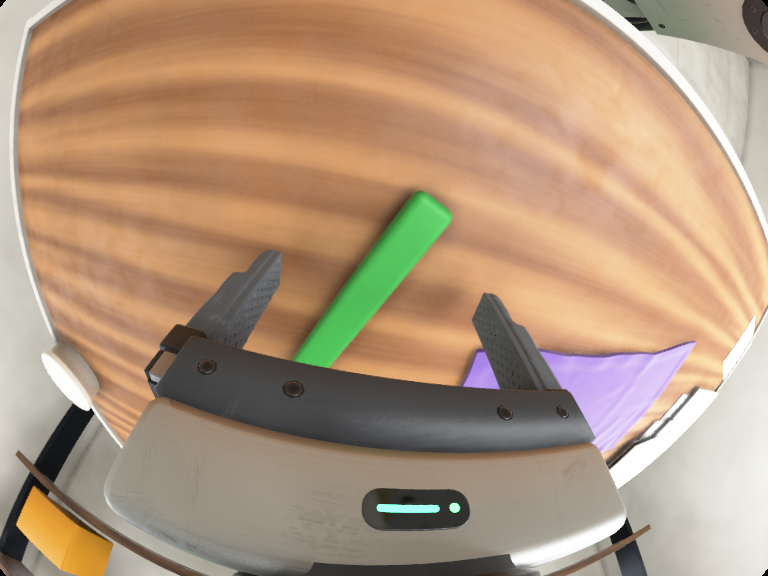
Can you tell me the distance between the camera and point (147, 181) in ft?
0.443

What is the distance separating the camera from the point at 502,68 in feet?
0.366

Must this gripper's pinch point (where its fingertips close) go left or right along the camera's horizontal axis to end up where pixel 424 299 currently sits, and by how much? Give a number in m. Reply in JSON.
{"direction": "right", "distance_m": 0.026}

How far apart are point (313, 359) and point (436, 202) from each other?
0.129 metres

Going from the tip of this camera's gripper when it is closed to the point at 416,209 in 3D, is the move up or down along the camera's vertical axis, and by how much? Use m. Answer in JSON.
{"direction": "up", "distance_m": 0.040}

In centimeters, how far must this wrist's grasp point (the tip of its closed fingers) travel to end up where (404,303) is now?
3.3

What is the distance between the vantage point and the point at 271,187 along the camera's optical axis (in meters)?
0.144

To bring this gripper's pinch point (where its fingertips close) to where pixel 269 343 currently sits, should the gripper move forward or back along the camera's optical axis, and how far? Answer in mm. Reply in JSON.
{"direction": "forward", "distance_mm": 45}

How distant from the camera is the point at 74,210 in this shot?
0.136m

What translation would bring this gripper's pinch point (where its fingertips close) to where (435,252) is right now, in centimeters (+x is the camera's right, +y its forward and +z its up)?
(3.1, 1.2, 2.1)

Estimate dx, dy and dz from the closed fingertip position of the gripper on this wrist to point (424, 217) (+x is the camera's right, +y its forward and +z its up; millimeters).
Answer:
(21, -10, 36)

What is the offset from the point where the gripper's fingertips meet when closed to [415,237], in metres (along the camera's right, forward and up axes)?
(0.017, -0.005, 0.026)

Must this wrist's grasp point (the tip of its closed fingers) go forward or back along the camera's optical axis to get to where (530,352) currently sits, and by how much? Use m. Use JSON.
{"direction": "back", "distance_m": 0.043}

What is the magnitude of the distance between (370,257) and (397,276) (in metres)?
0.018

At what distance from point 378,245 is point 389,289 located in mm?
27

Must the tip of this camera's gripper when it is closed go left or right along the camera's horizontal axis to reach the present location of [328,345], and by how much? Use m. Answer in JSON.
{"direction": "left", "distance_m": 0.036}

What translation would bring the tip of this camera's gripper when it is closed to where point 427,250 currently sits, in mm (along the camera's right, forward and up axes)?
(26, 11, 22)

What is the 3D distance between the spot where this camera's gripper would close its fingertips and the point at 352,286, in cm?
2.0

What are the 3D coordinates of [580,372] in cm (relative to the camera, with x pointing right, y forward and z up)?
(18.5, 21.7, -7.9)

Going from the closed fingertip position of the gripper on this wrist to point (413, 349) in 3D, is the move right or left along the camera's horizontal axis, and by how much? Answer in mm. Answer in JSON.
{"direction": "right", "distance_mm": 22}
